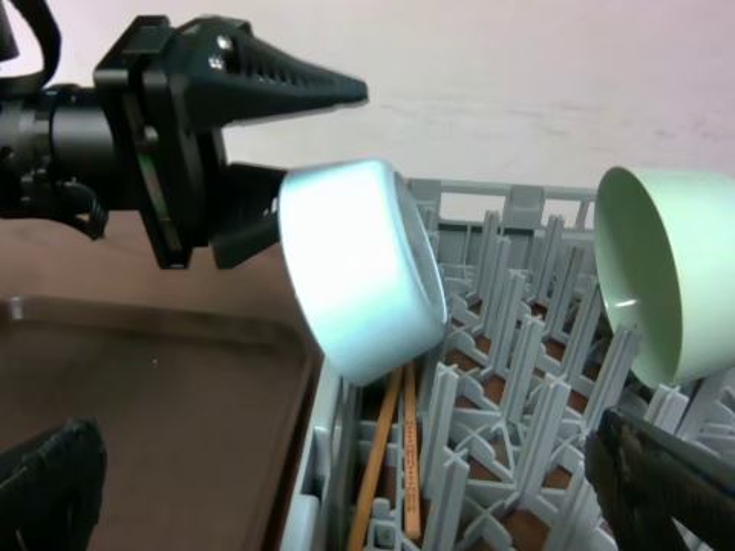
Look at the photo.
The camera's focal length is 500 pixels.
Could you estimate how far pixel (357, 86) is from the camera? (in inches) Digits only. 7.9
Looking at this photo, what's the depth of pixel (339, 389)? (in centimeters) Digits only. 21.5
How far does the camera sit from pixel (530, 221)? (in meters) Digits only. 0.456
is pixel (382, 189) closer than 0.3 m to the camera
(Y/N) Y
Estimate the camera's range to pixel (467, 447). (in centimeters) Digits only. 29.6
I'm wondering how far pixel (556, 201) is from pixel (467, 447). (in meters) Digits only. 0.298
